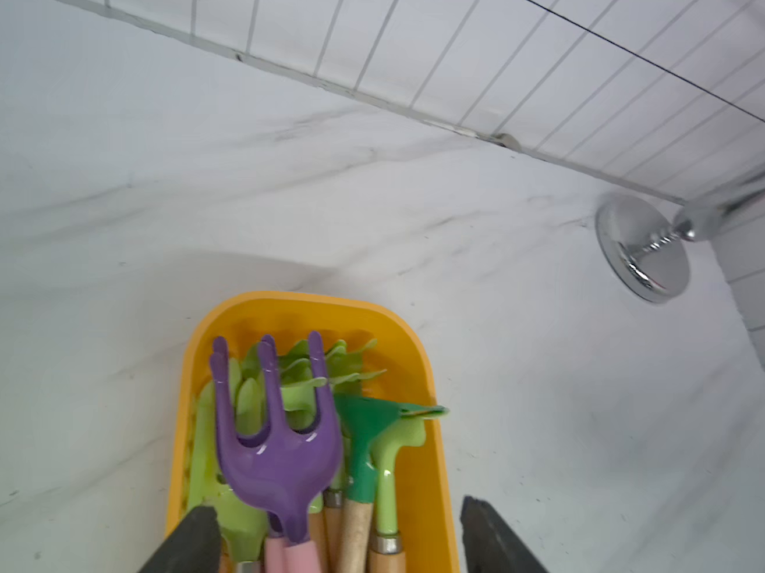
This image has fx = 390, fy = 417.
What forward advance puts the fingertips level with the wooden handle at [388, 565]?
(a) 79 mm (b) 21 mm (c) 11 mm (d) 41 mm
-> (a)
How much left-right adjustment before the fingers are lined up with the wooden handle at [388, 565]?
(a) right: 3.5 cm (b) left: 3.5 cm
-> (a)
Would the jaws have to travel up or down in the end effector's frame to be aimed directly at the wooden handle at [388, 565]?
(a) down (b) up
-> (a)
